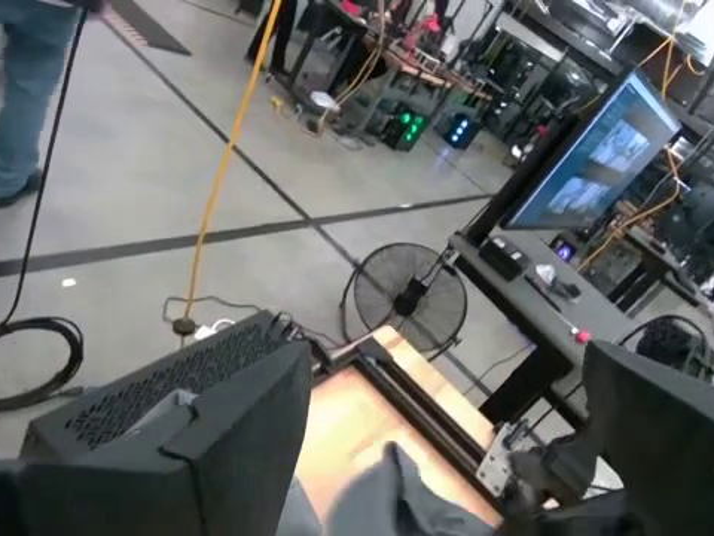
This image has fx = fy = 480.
Q1. between the point at (347, 322) and the point at (576, 222) which is further from camera
Tell me briefly.
A1. That would be the point at (347, 322).

Q2. farther from camera: the point at (34, 119) than the point at (82, 96)? Write 1 for yes and 0 for no.
A2. 0

Q3. How far does the camera sit from the point at (173, 125) in metres? Tell me briefly.
A3. The depth is 3.12 m.

Q4. Does the point at (449, 398) appear deeper in the image than the point at (342, 73)? Write 1 for yes and 0 for no.
A4. 0

Q5. Please give distance of the point at (347, 322) from the point at (173, 125). (in metres) Tell me briefly.
A5. roughly 1.73 m

